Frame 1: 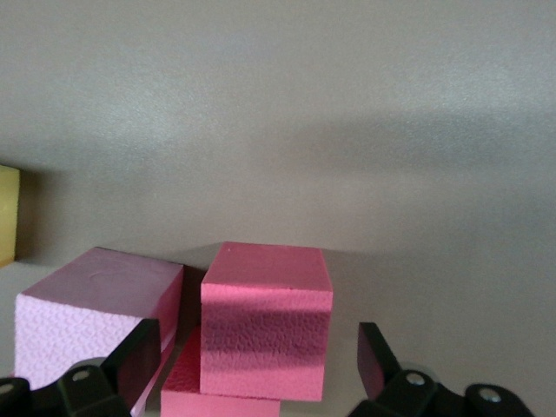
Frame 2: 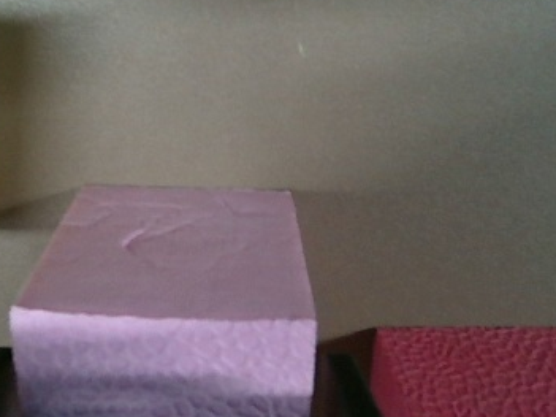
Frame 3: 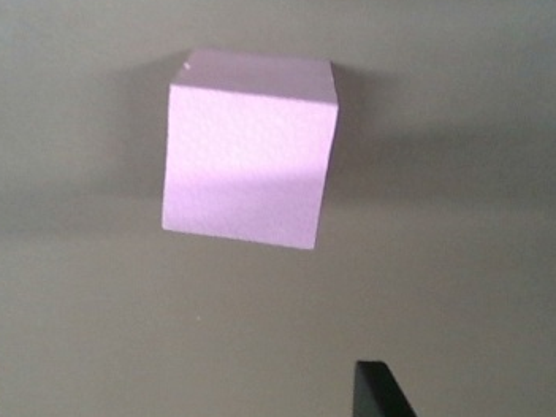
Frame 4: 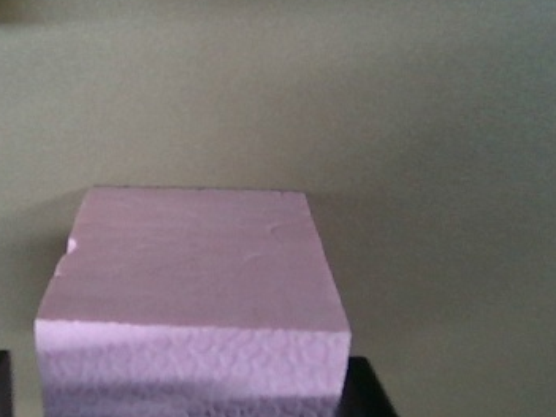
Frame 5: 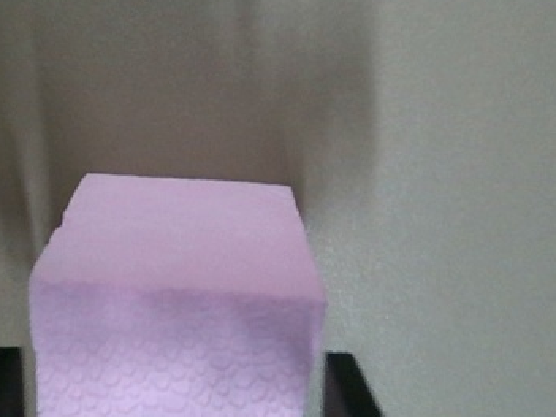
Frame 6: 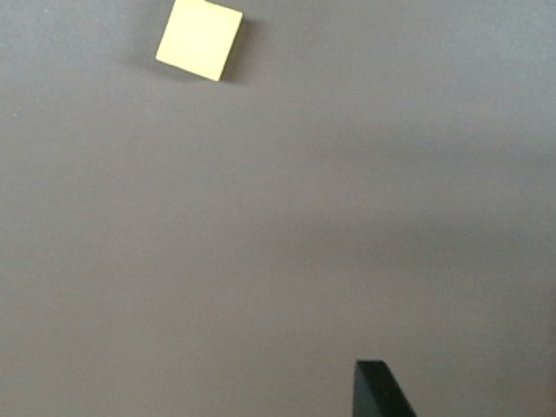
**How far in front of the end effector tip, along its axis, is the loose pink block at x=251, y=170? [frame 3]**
roughly 69 mm

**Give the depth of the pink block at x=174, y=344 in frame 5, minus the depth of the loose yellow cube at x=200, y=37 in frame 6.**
-415 mm

